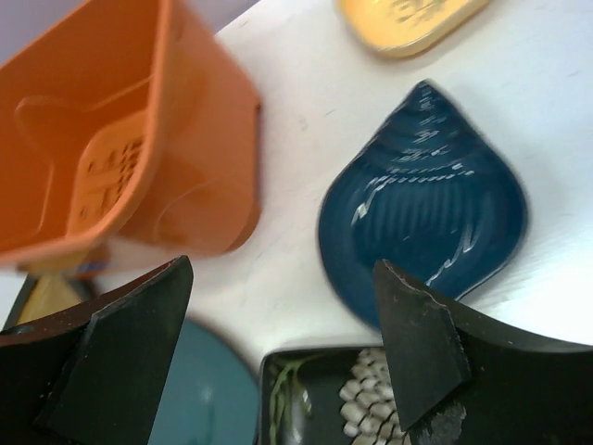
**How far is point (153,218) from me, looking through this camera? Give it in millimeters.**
284 millimeters.

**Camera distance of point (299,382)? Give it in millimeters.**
309 millimeters.

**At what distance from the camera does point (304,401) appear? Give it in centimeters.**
30.6 centimeters.

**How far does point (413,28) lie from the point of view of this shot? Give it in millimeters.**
359 millimeters.

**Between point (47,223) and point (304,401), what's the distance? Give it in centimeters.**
45.2 centimeters.

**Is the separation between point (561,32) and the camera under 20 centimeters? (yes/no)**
No.

